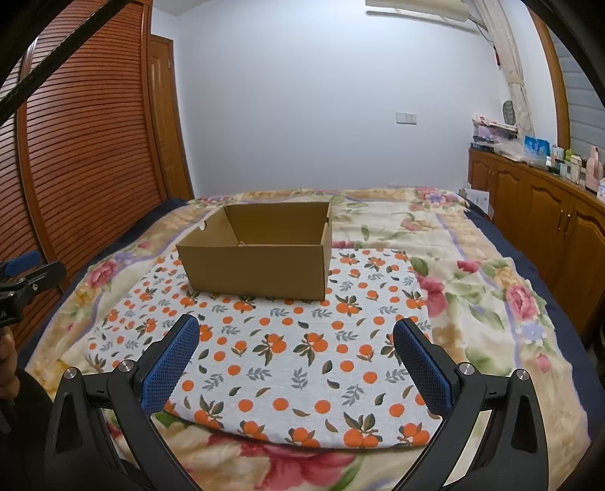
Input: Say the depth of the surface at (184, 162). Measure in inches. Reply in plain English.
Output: The range from the camera to the surface at (184, 162) is 75.6 in.
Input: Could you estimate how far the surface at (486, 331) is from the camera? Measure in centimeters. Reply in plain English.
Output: The surface at (486, 331) is at a depth of 32.3 cm.
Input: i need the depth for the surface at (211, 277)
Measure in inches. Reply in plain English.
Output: Seen from the camera, the surface at (211, 277) lies at a depth of 18.7 in.
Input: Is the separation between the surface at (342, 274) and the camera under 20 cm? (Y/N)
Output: N
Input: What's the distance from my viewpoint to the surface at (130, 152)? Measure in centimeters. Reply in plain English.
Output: The surface at (130, 152) lies at roughly 80.0 cm from the camera.
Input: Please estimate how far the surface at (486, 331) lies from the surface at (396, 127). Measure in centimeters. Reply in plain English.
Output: The distance of the surface at (486, 331) from the surface at (396, 127) is about 173.3 cm.
